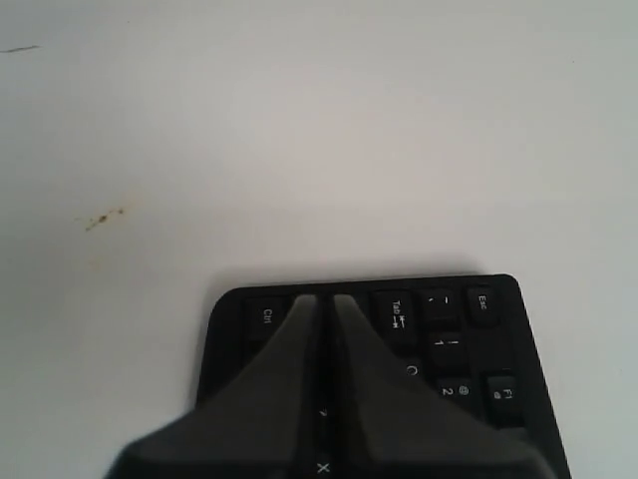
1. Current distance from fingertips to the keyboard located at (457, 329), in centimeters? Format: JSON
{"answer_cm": 10.8}
